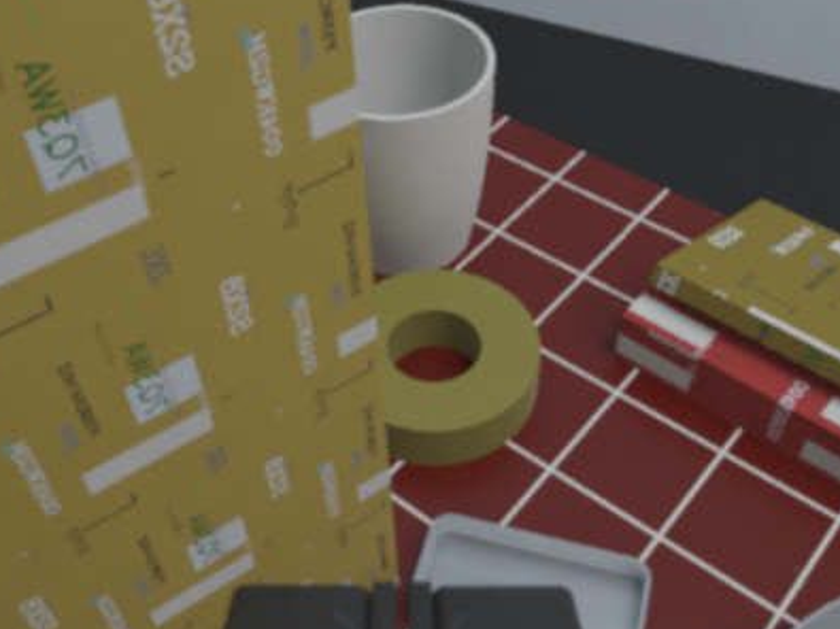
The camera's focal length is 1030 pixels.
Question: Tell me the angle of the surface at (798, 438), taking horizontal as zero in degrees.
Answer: 90

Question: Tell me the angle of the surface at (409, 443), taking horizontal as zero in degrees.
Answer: 90

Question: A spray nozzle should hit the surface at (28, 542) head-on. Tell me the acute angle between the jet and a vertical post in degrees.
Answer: 90

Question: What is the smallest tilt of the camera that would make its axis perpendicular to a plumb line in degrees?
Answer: 48

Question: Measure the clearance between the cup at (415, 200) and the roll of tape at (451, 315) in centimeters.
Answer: 1.3

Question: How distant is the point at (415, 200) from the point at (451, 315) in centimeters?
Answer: 4.2

